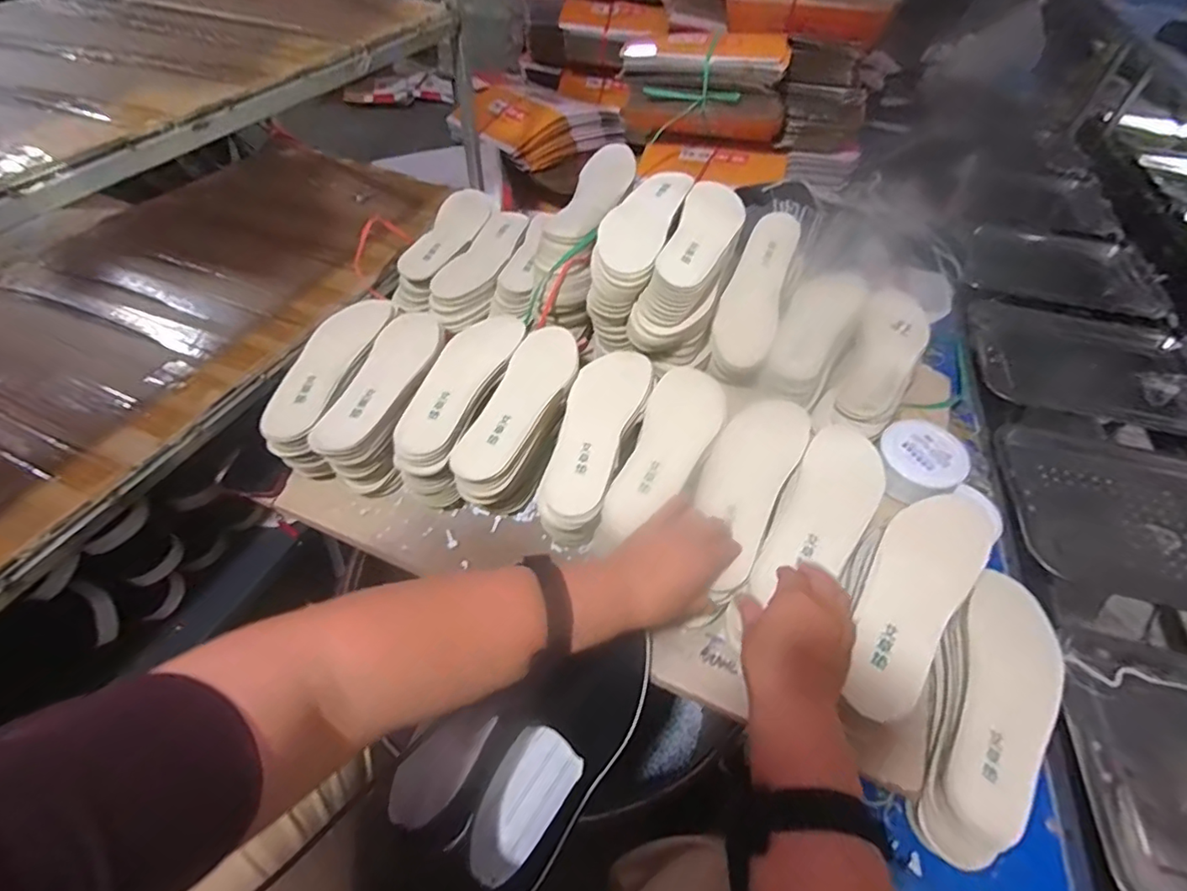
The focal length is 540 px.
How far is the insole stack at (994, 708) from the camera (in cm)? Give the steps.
Opposite edges: (1025, 588), (948, 863)
Actual span ~ 27.8 cm
Span in the image = sqrt((1025 - 948)**2 + (863 - 588)**2) = 286 px
Depth = focal length * actual span / span in the image = 540 * 27.8 / 286 = 52.5 cm
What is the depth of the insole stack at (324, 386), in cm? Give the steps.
Opposite edges: (371, 298), (301, 474)
Actual span ~ 25.1 cm
Span in the image = sqrt((371 - 301)**2 + (474 - 298)**2) = 189 px
Depth = focal length * actual span / span in the image = 540 * 25.1 / 189 = 71.7 cm
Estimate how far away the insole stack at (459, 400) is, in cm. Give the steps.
Opposite edges: (499, 315), (423, 502)
Actual span ~ 25.5 cm
Span in the image = sqrt((499 - 423)**2 + (502 - 315)**2) = 202 px
Depth = focal length * actual span / span in the image = 540 * 25.5 / 202 = 68.2 cm
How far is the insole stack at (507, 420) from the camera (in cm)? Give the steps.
Opposite edges: (575, 336), (469, 503)
Actual span ~ 24.4 cm
Span in the image = sqrt((575 - 469)**2 + (503 - 336)**2) = 198 px
Depth = focal length * actual span / span in the image = 540 * 24.4 / 198 = 66.5 cm
